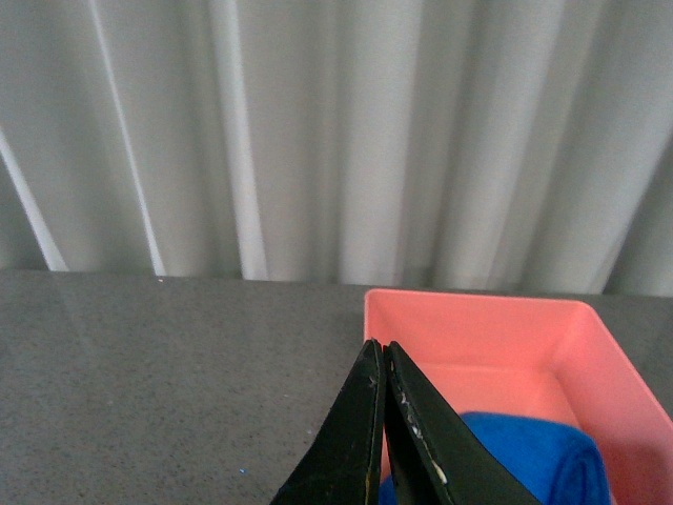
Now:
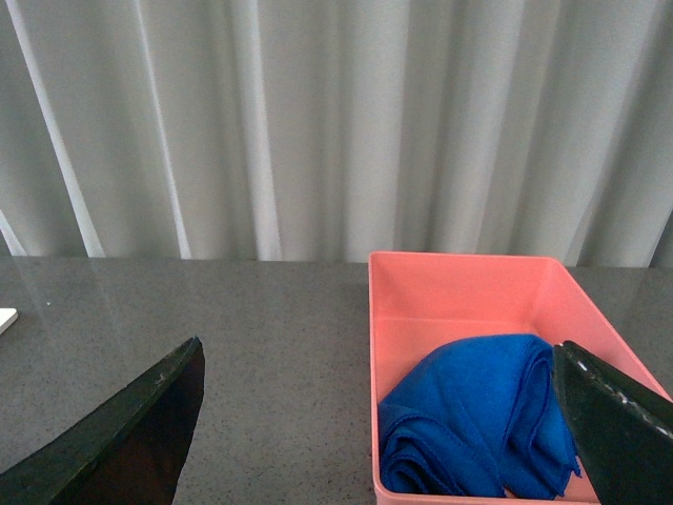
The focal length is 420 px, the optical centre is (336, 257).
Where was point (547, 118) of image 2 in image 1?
[580, 127]
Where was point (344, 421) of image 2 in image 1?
out of view
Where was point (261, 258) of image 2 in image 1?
[244, 276]
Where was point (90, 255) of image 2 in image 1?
[51, 268]
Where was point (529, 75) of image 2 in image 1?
[563, 76]
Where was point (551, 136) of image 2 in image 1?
[584, 148]
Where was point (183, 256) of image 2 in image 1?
[156, 271]
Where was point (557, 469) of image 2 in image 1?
out of view
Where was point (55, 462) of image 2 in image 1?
on the gripper
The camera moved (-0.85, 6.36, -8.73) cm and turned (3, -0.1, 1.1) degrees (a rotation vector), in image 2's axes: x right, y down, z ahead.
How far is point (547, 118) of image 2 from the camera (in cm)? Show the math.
Match in image 1: (580, 127)
Lens distortion: small
Without the rotation = (580, 127) rotated by (-3, 0.1, -1.1) degrees = (575, 146)
Parallax in x = 575 - 547 = 28 px
Pixels from centre = 575 - 336 = 239 px
Depth = (focal length × move right - pixels from centre × move ahead) / parallax = (420 × (-0.85) - 239 × (-8.73)) / 28 = (-357 - (-2086.47)) / 28 = 1729.47 / 28 = 61.8 cm
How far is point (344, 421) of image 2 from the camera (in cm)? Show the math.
Match in image 1: out of view, so can't triangulate
Depth ≈ 42.6 cm
